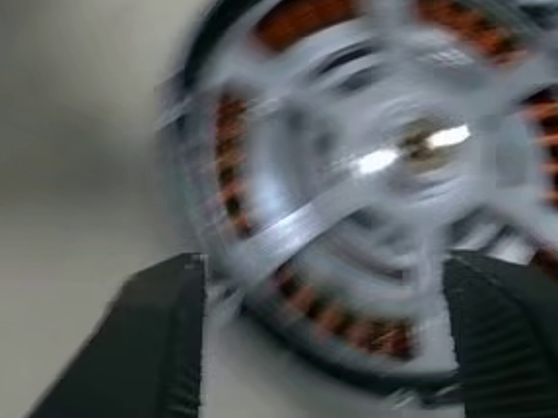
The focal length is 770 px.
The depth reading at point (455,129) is 6.0 inches.
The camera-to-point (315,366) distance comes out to 5.4 inches.
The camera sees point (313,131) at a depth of 5.8 inches.
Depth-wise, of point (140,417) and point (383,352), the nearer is point (140,417).
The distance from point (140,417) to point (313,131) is 3.6 inches.
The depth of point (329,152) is 5.8 inches.
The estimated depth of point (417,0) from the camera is 6.0 inches.
